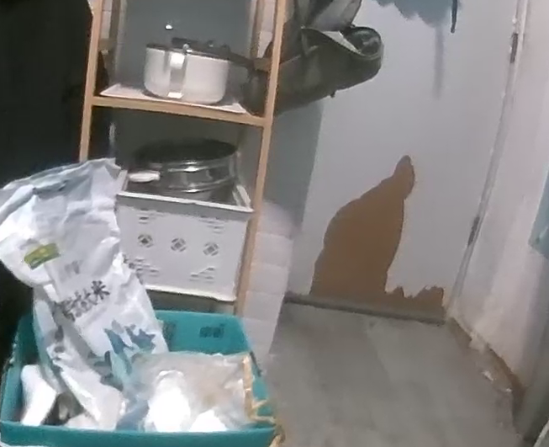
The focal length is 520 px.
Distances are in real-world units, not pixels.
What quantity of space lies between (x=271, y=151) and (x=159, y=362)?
2.148 feet

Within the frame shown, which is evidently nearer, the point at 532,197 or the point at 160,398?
the point at 160,398

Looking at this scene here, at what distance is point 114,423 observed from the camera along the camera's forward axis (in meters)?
0.603

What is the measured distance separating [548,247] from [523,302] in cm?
20.8

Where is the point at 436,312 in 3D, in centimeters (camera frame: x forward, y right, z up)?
(194.5, 64.3, -31.3)

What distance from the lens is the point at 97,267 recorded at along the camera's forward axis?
2.284 ft

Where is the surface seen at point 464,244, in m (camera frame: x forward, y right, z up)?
(1.876, 0.722, -0.048)

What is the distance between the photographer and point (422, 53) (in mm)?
1623

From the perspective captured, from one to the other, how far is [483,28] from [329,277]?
1059 mm

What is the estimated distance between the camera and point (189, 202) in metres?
0.799

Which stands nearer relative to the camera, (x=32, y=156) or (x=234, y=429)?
(x=234, y=429)

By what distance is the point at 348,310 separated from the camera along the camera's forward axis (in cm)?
187.6

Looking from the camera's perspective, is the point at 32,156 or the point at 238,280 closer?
the point at 32,156

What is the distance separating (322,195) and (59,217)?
1.186 meters

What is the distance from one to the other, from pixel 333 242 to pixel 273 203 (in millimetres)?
627

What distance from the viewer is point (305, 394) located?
1350 mm

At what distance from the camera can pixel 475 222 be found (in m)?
1.854

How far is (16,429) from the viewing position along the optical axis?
0.513 meters

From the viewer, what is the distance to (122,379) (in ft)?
2.065

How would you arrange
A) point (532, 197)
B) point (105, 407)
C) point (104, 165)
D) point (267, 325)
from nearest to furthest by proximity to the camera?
point (105, 407) → point (104, 165) → point (267, 325) → point (532, 197)

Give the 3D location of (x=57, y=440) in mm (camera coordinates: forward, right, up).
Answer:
(530, -249, -252)

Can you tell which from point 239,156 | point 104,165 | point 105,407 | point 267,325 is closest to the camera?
point 105,407

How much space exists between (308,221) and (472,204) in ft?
2.080
